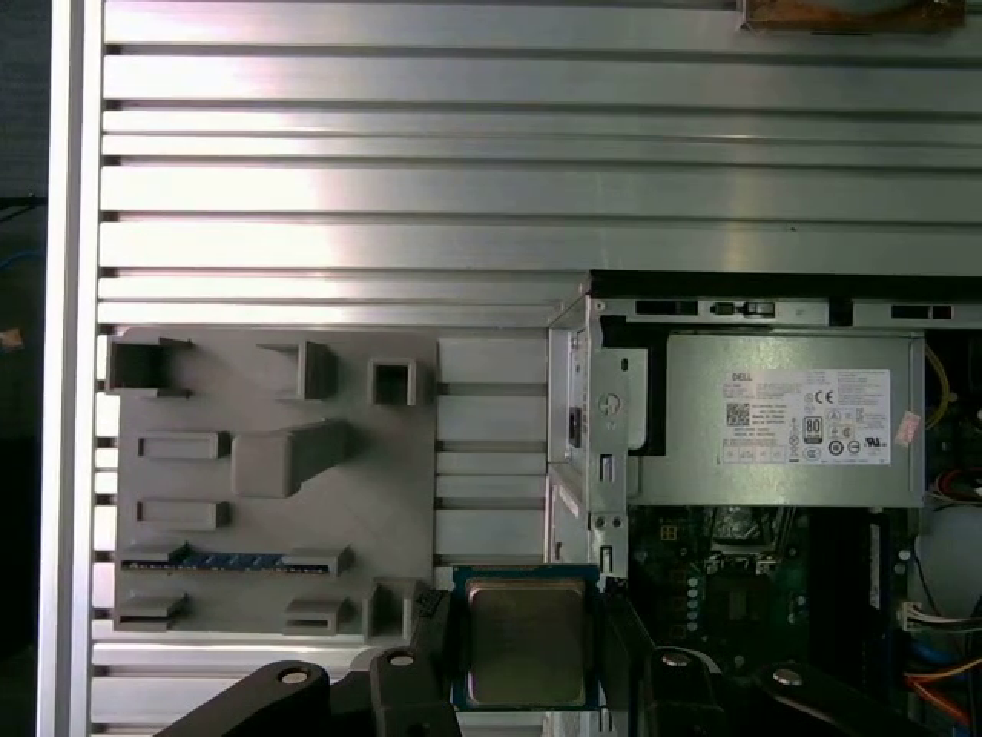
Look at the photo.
Input: Where in the image do you see an open computer case, and how far from the camera (in millimetres)?
Output: (767,416), 269 millimeters
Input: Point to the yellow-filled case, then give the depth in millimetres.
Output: There isn't a yellow-filled case in this view.
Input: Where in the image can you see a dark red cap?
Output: I can't answer that: there isn't a dark red cap in the photo.
Input: Point to a grey tray, then give the depth in millimetres.
Output: (263,478), 279 millimeters
Input: Find the cpu and give the pixel.
Output: (525,642)
